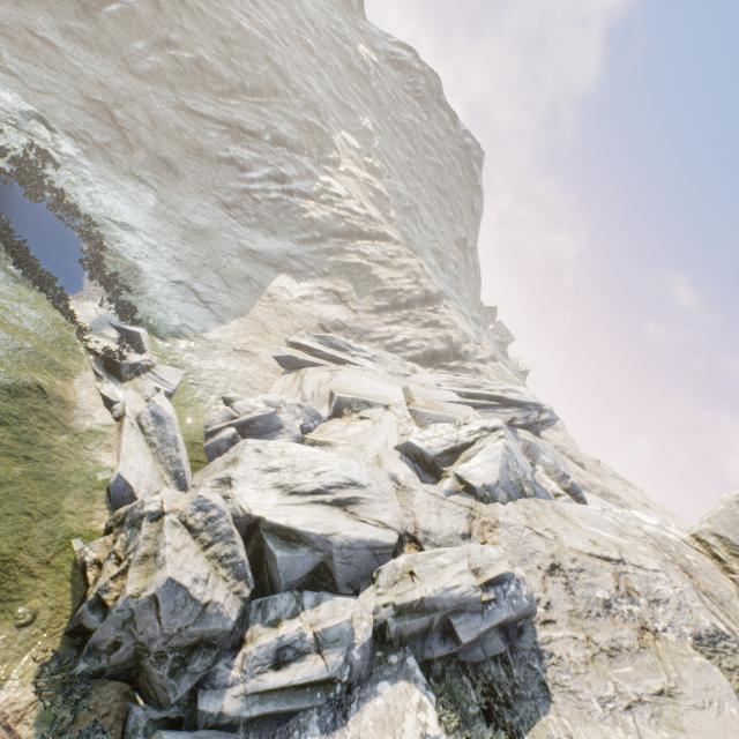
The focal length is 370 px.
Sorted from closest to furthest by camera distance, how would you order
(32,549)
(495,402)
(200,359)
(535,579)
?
(32,549) < (535,579) < (200,359) < (495,402)

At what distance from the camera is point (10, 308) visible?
10.3 meters

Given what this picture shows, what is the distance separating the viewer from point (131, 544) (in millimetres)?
7930

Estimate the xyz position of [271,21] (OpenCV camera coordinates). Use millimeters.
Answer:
(-12906, -46049, 48875)

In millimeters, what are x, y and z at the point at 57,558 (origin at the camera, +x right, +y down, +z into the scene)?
(-6469, 3910, 7652)

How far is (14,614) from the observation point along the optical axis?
6562 mm

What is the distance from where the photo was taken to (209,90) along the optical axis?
31.9 meters

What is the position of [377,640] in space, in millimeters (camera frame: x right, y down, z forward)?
(189, 6801, 9281)

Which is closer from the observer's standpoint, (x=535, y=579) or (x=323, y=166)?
(x=535, y=579)

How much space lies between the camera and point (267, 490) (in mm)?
11125

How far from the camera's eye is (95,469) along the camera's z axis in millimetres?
9555

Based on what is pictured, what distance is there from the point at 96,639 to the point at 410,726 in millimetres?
6320

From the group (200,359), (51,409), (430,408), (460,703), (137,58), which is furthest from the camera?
(137,58)

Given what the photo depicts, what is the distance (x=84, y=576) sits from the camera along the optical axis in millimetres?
7855

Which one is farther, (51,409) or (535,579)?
(535,579)

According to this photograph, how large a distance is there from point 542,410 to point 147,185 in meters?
27.6

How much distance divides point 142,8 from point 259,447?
35.9m

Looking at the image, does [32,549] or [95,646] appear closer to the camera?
[95,646]

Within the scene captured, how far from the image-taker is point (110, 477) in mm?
9766

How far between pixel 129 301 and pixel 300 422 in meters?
8.95

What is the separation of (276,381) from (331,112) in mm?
49532

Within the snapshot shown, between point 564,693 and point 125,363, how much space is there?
1586cm

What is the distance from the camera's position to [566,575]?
37.0ft
